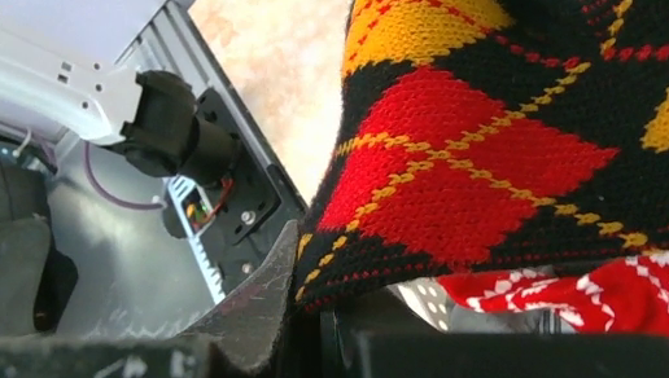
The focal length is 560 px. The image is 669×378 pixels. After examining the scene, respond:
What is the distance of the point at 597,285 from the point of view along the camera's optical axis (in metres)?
0.279

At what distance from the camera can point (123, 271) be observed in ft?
2.160

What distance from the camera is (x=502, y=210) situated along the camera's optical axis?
82mm

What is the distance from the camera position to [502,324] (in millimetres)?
352

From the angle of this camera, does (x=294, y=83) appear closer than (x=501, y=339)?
No

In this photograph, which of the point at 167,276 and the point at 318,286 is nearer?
the point at 318,286

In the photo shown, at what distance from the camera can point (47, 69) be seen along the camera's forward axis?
420 millimetres

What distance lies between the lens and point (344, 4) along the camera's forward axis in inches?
22.95

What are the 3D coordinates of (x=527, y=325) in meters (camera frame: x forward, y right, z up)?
(0.354, 0.120, -0.085)

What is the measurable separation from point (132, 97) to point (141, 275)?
0.797 ft

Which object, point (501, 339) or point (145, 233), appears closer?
point (501, 339)

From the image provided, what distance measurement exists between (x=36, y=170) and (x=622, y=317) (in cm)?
80.1

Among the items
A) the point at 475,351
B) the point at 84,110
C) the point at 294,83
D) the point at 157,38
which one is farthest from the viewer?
the point at 157,38

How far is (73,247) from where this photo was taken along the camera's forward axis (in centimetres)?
73.1

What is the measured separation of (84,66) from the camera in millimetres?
443

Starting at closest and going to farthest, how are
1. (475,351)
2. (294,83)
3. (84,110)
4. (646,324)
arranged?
1. (475,351)
2. (646,324)
3. (84,110)
4. (294,83)

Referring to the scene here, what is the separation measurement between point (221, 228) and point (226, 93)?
16.6 centimetres

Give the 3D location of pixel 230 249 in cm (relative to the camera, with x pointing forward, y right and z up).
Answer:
(56.9, -10.5, -6.0)

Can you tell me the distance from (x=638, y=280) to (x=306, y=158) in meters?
0.343

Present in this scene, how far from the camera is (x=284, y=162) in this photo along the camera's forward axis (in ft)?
1.865

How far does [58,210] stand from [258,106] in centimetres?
36.1

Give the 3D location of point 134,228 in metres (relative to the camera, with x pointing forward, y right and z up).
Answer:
(0.672, -0.239, -0.046)

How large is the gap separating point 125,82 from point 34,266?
12.49 inches
